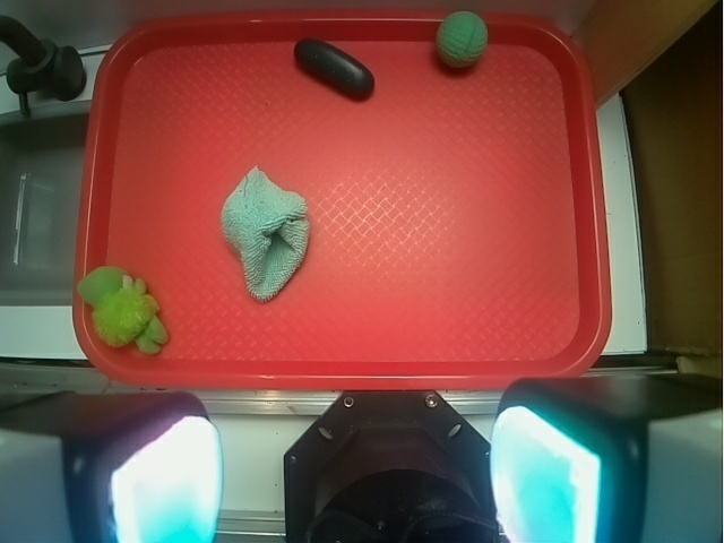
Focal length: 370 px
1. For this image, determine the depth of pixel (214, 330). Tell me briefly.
Along the camera's viewing axis, pixel (214, 330) is 0.289 meters out.
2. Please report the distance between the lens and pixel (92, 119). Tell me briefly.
Pixel (92, 119) lies at roughly 0.298 meters from the camera.
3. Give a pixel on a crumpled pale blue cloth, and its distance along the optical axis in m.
(268, 232), 0.252 meters
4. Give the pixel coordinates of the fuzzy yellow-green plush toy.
(123, 310)
